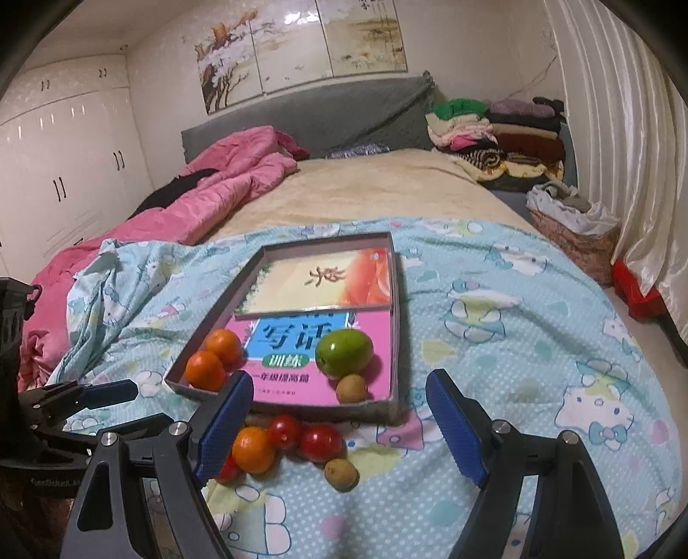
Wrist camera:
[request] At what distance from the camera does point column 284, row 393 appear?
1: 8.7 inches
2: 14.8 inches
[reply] 1
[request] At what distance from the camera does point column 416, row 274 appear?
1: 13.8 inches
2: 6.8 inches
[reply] 1
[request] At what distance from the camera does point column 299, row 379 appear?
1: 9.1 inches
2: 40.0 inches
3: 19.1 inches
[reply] 1
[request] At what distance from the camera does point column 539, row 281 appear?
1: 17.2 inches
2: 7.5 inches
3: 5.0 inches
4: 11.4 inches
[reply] 4
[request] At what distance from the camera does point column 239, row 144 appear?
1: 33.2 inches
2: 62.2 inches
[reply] 2
